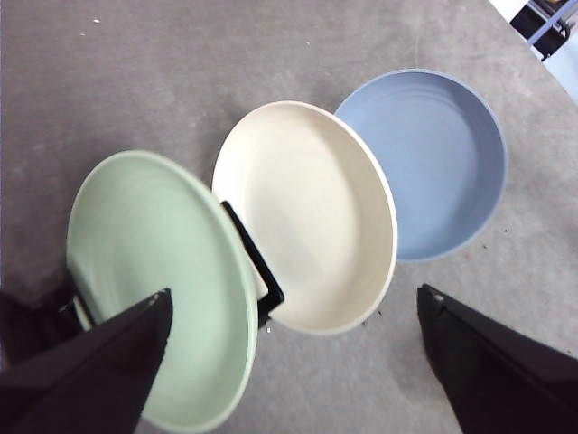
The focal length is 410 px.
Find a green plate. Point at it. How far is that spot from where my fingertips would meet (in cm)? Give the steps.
Where the fingertips would meet: at (295, 300), depth ≈ 13.3 cm
Green plate: at (194, 280), depth ≈ 29.8 cm
Forward = object depth - fingertip depth = 29.8 - 13.3 = 16.5 cm
Right of the fingertips ≈ -7.3 cm
Down from the fingertips ≈ 1.9 cm
Distance = sqrt(forward^2 + right^2 + down^2) = sqrt(16.5^2 + (-7.3)^2 + 1.9^2) = 18.1 cm
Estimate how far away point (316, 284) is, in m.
0.37
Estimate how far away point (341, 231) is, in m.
0.34
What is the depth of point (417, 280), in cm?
49.9
